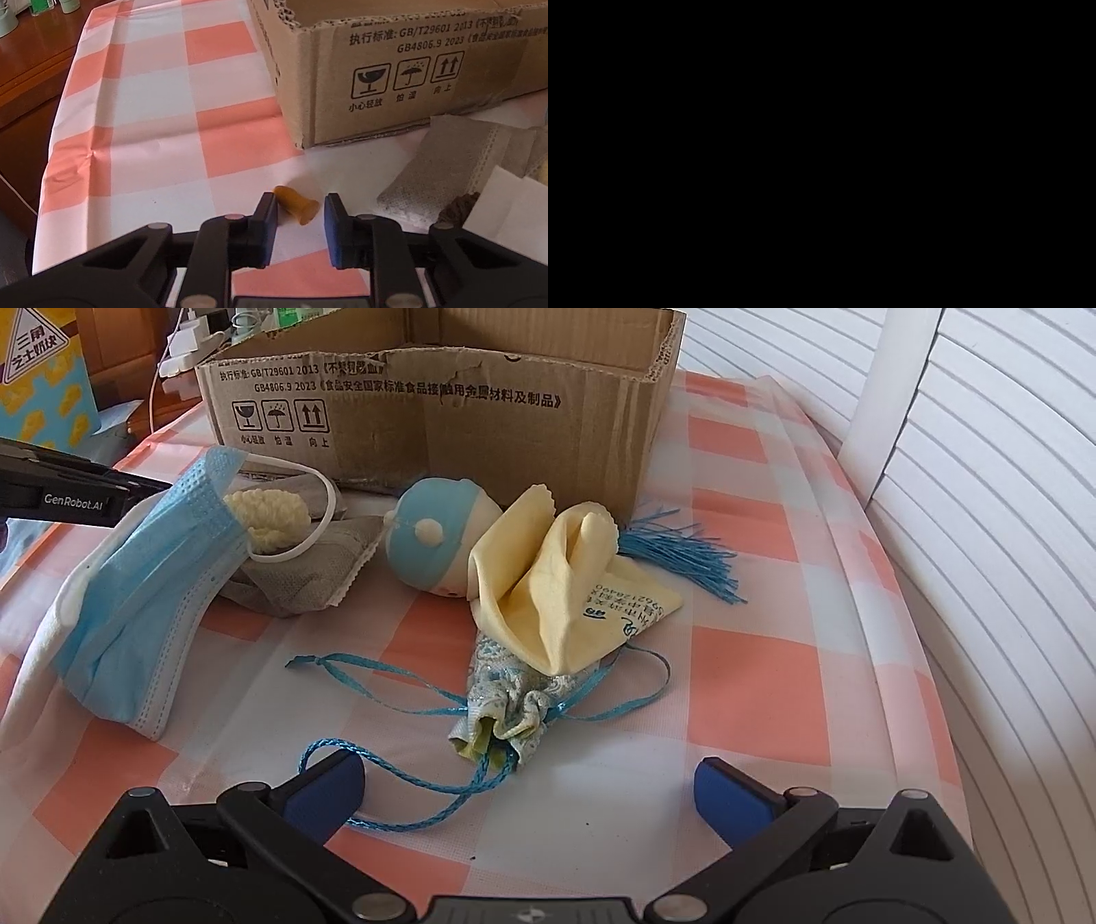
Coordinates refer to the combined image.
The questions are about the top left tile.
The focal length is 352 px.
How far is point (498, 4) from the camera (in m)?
0.312
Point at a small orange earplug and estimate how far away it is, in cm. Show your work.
Position in the image: (297, 205)
Endpoints: (277, 186), (314, 217)
Apparent span = √((314 − 277)² + (217 − 186)²) = 48 px
Physical span ≈ 2.3 cm
Distance = focal length × physical span / apparent span = 352 × 2.3 / 48 = 16.9 cm
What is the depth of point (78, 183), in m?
0.170
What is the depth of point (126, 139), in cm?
19.7
